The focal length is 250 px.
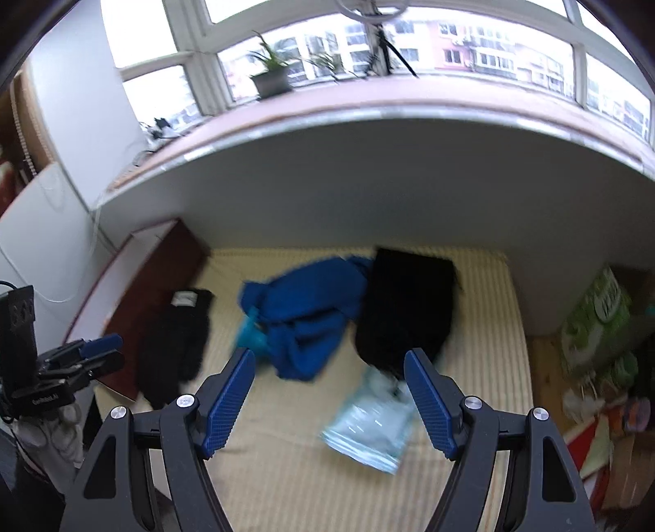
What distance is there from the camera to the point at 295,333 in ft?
0.90

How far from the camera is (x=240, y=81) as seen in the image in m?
0.78

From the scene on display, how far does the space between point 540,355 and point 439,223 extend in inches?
16.14

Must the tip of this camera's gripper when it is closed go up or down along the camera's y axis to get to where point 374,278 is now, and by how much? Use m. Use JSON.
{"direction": "up", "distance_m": 0.043}

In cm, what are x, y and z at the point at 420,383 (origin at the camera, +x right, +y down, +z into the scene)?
(3.7, 4.0, 9.2)

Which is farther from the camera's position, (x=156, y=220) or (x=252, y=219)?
(x=156, y=220)

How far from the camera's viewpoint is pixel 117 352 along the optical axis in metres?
0.16

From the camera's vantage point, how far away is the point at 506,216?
0.835ft

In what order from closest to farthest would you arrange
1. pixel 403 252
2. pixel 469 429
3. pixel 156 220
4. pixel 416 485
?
pixel 469 429
pixel 416 485
pixel 403 252
pixel 156 220

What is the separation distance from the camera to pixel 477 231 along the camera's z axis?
0.28 m

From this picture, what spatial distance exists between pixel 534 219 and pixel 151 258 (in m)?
0.56

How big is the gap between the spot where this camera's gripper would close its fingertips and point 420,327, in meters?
0.12

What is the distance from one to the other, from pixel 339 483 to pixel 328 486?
11mm

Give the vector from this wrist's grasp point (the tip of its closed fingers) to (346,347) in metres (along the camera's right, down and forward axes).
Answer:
(0.018, 0.033, 0.142)

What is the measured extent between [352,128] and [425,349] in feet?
0.76

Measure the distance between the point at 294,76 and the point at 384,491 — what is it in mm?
1102

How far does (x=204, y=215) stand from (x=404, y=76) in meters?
0.72

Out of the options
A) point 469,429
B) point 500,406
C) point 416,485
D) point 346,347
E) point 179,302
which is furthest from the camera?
point 179,302

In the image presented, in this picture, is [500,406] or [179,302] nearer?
[500,406]

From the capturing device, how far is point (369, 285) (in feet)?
0.89

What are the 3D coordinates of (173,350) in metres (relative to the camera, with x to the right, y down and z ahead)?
(-0.209, 0.090, 0.285)

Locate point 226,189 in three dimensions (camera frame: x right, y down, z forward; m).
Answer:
(-0.148, -0.137, 0.326)

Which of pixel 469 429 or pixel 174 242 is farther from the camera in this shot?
pixel 174 242

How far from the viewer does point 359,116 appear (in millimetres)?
221

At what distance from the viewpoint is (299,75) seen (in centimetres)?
69.1

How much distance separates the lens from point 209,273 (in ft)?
1.36

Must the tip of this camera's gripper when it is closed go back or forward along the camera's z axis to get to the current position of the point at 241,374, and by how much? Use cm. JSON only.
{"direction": "back", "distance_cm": 3.3}
